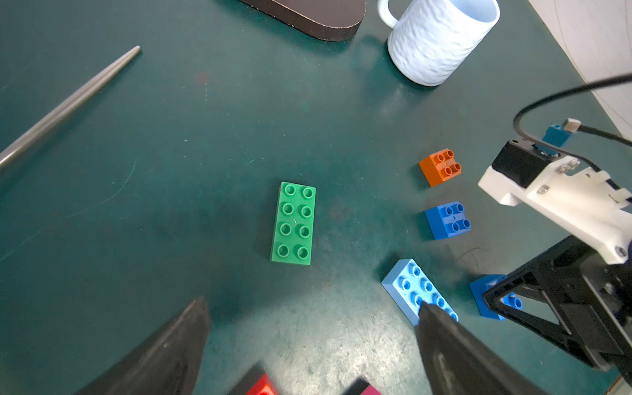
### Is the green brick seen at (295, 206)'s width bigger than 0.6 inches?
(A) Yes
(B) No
(A) Yes

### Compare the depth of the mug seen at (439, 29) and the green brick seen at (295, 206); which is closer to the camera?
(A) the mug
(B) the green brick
(B) the green brick

